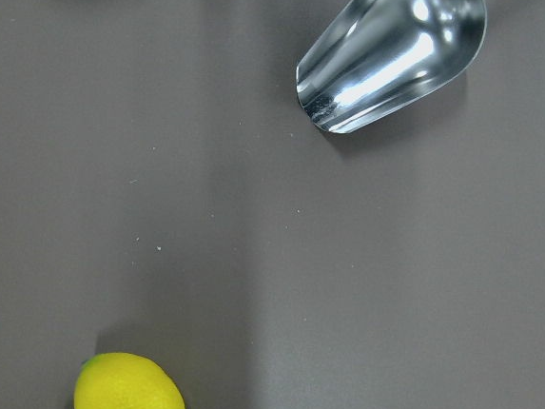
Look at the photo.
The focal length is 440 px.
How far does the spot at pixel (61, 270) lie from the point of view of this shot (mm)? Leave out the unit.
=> 371
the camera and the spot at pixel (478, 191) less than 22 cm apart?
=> No
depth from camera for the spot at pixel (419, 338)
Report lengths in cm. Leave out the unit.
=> 34.9
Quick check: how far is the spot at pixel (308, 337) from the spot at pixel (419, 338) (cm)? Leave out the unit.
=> 8.8
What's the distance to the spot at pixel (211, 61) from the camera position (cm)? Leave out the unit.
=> 37.0
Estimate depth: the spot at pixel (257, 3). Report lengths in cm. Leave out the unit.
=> 37.0
